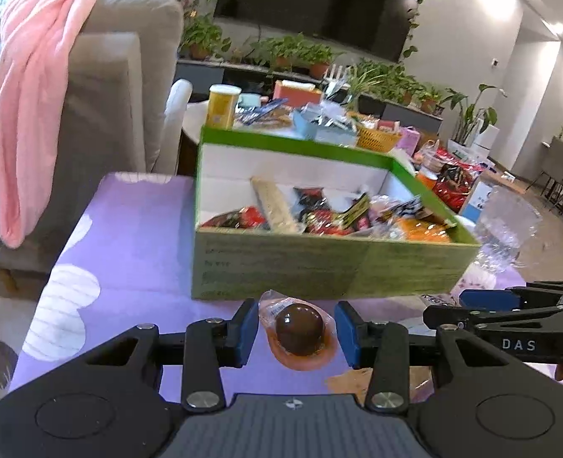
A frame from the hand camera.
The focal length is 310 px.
> Is the spot at pixel <275, 302> in front of the spot at pixel <310, 144>, as seen from the camera? True or false?
True
> Straight-line distance, the spot at pixel <275, 302> to the spot at pixel <294, 378>, in cm? A rough figure will do.
8
> Out of the spot at pixel <112, 90> and the spot at pixel <453, 71>, which one is the farther away?
spot at pixel <453, 71>
> How far back from the lens is the spot at pixel <251, 51>, in cm? A rough figure will do.
216
> The spot at pixel <448, 89> — depth, in cm? A rough figure will do.
255
